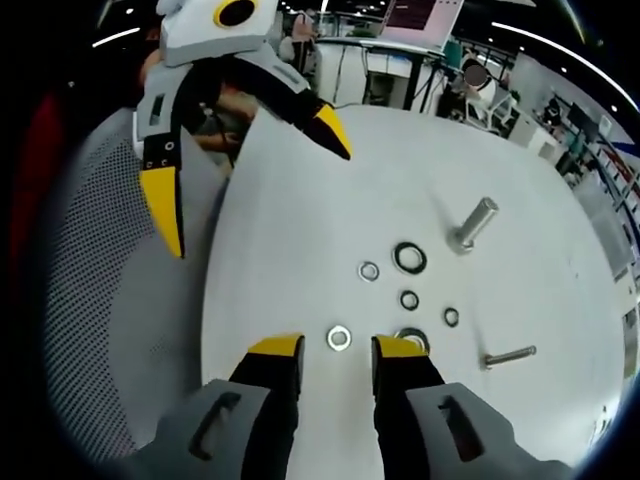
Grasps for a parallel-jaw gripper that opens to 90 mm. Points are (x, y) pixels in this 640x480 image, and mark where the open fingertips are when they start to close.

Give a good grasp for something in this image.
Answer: [[455, 207], [493, 242]]

